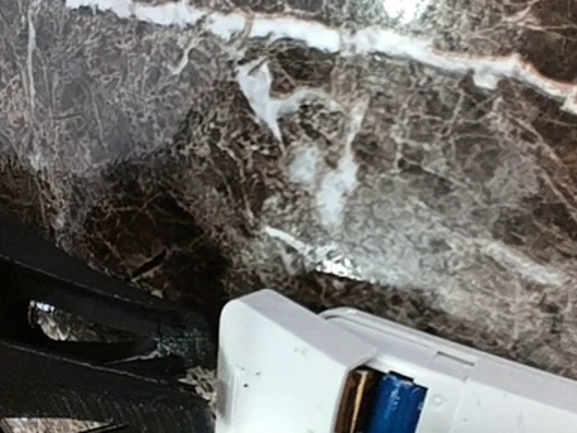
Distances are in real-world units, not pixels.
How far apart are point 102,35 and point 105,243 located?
63 millimetres

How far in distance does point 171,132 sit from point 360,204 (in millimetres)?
56

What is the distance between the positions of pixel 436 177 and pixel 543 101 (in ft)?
0.083

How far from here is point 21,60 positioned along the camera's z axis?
0.170m

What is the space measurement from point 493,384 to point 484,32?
64mm

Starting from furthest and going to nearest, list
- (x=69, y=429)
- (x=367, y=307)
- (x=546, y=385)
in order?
(x=69, y=429), (x=367, y=307), (x=546, y=385)

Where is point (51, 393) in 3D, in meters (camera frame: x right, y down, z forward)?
(-0.047, 0.034, 0.090)

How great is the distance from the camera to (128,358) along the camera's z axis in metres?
0.134

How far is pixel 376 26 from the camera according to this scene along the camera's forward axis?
9.9 centimetres

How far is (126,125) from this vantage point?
140 mm

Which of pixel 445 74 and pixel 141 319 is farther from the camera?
pixel 141 319

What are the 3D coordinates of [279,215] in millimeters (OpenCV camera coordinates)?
(-2, 0, 116)

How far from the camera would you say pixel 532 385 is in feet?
0.260

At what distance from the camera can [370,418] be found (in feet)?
0.296

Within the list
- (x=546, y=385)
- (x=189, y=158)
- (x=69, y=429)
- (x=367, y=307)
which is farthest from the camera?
(x=69, y=429)

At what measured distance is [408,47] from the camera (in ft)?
0.314

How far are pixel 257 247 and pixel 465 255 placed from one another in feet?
0.160

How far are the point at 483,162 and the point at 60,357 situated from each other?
92 millimetres

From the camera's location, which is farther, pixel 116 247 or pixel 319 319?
pixel 116 247

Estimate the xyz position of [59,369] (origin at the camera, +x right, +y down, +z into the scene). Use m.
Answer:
(-0.047, 0.030, 0.094)

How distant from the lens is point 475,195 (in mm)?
92

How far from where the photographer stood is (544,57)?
3.24 inches

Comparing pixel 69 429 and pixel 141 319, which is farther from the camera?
pixel 69 429
